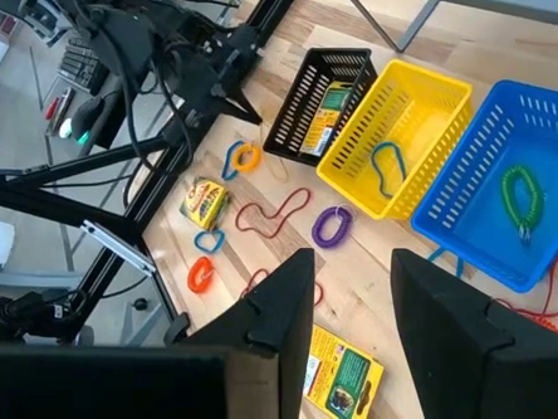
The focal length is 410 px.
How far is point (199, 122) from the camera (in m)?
0.76
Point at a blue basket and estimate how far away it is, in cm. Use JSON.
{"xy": [542, 128], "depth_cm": 36.8}
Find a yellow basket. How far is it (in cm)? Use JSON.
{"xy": [412, 112], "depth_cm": 47.5}
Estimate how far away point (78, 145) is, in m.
1.01
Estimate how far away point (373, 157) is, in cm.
48.4
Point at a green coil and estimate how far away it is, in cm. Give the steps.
Position in the image: (524, 222)
Endpoints: (508, 169), (536, 225)
Span in the image = √((536 - 508)² + (225 - 169)²) = 63 px
True span ≈ 5.7 cm
Depth = focal length × true span / span in the image = 410 × 5.7 / 63 = 37.1 cm
